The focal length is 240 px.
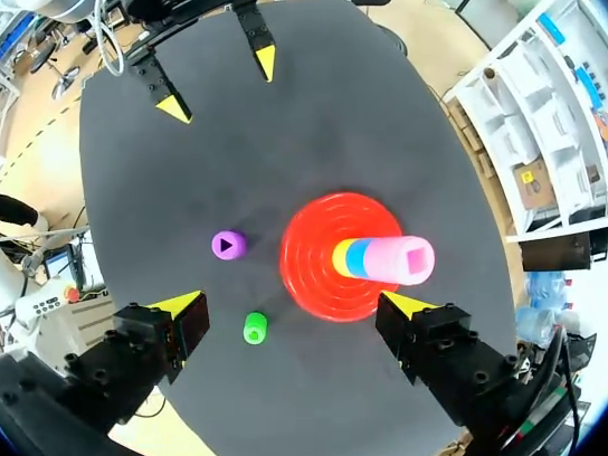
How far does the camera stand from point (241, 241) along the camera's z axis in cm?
26.9

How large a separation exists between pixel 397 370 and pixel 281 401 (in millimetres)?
181

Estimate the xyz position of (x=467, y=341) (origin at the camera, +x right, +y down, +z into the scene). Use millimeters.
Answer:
(55, 39, 59)

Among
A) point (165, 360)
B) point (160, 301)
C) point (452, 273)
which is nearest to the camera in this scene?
point (165, 360)

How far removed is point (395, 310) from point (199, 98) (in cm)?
37.9

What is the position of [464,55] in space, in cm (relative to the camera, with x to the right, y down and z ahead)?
(150.8, -156.2, 135.4)

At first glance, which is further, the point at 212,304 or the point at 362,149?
the point at 362,149

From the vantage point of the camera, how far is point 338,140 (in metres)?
0.326

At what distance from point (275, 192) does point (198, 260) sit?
0.137 m

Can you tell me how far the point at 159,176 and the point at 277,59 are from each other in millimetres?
272

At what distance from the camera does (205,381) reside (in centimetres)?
26.8

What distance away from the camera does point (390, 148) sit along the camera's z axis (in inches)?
13.22

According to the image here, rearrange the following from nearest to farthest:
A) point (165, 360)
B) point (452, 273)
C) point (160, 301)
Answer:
point (165, 360)
point (160, 301)
point (452, 273)

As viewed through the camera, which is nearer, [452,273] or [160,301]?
[160,301]

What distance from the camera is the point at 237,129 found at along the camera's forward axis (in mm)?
309

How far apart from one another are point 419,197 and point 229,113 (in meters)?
0.316

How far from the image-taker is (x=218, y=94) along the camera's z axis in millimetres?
310

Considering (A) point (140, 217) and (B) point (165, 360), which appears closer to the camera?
(B) point (165, 360)

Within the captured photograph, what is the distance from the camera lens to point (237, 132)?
1.013 feet

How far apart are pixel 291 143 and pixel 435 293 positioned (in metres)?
0.317

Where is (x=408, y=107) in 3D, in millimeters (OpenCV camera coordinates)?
(186, -209, 350)

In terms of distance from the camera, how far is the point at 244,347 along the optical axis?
0.282 meters

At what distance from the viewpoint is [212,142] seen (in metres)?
0.303
